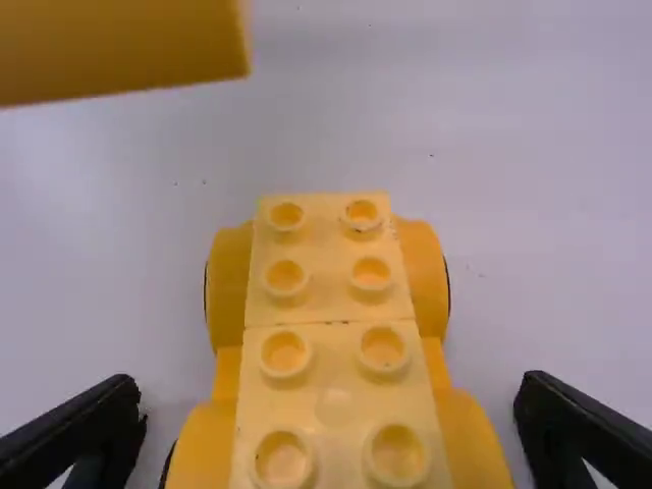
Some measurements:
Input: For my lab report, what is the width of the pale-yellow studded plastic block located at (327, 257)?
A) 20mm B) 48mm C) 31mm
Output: C
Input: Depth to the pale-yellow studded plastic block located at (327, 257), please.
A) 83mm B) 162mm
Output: A
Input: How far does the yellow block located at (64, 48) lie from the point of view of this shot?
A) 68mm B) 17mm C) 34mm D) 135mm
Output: C
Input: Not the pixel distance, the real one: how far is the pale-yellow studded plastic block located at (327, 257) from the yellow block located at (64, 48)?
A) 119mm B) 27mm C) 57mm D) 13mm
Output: C
